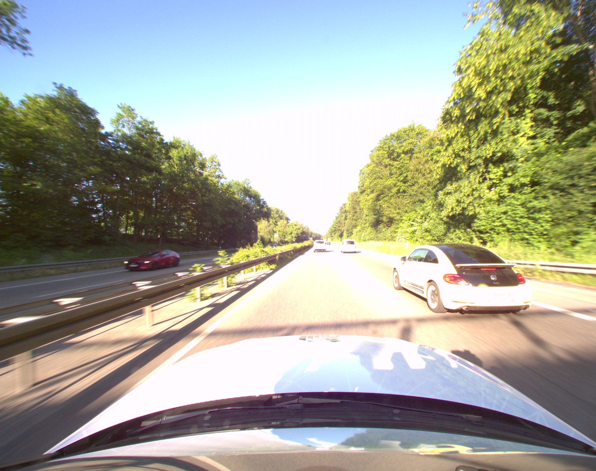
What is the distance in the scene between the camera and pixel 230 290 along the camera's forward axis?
8305mm

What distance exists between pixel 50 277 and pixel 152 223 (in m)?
16.6

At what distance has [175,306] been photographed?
6839 millimetres

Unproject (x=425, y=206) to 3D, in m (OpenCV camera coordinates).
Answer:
(13.15, -2.94, 24.67)

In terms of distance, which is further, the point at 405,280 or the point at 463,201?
the point at 463,201

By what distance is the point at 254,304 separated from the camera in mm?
6270

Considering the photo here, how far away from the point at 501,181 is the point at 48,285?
2694cm

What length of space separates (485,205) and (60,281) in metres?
26.1

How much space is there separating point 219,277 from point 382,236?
4148 centimetres

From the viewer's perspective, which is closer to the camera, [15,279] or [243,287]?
[243,287]

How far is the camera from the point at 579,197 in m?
10.1

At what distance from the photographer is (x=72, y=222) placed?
22270mm

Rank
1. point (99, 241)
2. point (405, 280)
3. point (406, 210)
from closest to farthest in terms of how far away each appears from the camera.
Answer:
point (405, 280), point (99, 241), point (406, 210)

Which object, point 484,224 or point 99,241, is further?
point 99,241

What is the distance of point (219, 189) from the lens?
4688cm

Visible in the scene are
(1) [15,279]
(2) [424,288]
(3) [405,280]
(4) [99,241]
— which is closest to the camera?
(2) [424,288]

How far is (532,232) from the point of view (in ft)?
41.3

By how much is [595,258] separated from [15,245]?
30949 mm

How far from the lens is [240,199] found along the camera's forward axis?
58.5 meters

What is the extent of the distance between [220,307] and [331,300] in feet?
8.95

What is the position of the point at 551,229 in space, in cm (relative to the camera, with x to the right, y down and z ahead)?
(1277, -29, 1164)

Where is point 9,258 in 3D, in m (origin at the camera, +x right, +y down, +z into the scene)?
(-18.80, 1.52, 17.82)

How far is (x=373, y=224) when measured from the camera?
49.2m
